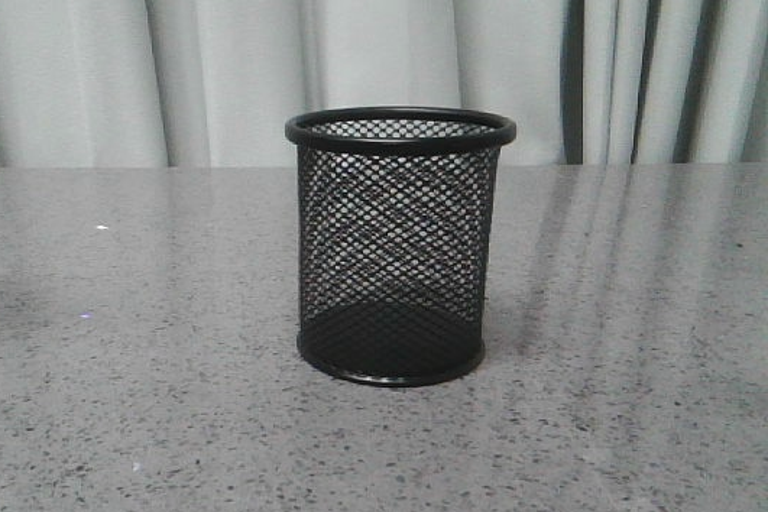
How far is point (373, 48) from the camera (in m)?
0.63
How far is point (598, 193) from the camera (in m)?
0.69
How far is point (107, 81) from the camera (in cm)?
63.8
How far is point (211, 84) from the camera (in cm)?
64.6
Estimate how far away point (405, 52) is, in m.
0.63
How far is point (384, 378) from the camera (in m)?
0.28
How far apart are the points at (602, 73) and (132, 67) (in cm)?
42.7
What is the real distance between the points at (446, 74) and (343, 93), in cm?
9.3
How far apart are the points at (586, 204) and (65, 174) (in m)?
0.52
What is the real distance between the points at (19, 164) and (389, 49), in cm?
37.8
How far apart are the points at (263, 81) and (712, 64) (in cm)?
42.7
